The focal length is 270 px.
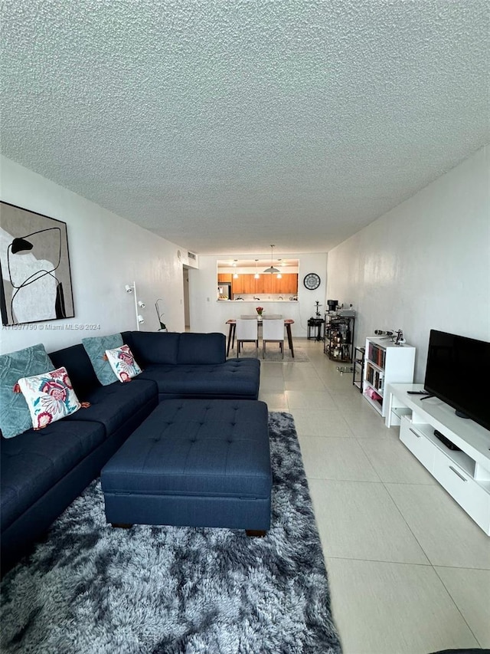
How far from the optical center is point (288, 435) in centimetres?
248

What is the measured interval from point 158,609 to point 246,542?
489mm

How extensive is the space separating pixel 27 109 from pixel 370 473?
10.5 ft

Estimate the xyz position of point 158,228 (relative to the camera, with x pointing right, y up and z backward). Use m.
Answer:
(-1.42, 1.62, -4.37)

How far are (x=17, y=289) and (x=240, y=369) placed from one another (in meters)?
2.22

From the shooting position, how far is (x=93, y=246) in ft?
10.3

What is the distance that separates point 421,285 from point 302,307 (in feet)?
15.7

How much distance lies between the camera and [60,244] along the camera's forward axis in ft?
8.59

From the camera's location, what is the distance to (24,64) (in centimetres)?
121

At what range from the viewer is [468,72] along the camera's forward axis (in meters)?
1.27

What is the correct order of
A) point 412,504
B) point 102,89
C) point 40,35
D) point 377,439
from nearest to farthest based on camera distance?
point 40,35 → point 102,89 → point 412,504 → point 377,439

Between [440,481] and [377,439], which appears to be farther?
[377,439]

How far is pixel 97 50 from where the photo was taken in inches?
45.1

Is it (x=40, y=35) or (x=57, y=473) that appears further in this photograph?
(x=57, y=473)

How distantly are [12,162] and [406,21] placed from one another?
2750 mm

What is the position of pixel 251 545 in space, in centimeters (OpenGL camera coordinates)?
(3, -115, -140)

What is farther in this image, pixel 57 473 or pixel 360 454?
pixel 360 454

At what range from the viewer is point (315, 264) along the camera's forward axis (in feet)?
24.0

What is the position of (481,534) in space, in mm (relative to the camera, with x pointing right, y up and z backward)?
(1301, -1143, -1469)

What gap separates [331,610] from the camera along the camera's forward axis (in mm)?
1111

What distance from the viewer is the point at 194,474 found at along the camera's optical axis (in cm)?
141

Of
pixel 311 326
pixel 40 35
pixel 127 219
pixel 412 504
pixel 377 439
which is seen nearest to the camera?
pixel 40 35

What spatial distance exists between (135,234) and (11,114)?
2.60 metres
